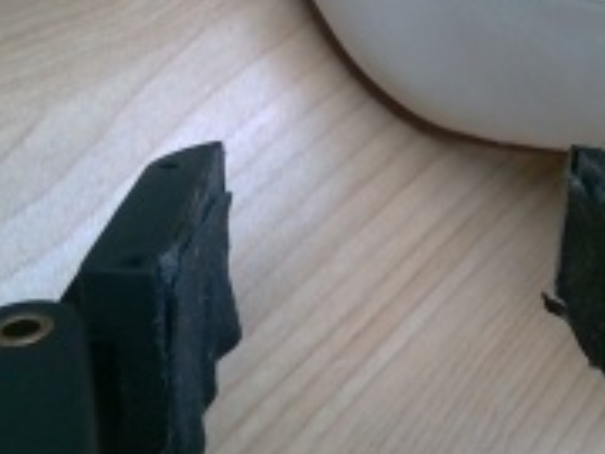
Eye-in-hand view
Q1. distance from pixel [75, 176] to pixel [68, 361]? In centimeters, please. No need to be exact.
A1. Straight line: 8 cm.

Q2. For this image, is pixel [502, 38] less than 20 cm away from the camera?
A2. Yes.

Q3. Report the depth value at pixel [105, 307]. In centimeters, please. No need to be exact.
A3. 7 cm or so.

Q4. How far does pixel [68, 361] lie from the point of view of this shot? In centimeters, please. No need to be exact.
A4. It's 7 cm away.

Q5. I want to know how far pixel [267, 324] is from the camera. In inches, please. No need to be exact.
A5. Approximately 5 in.

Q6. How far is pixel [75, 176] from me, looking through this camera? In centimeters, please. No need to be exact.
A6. Roughly 14 cm from the viewpoint.

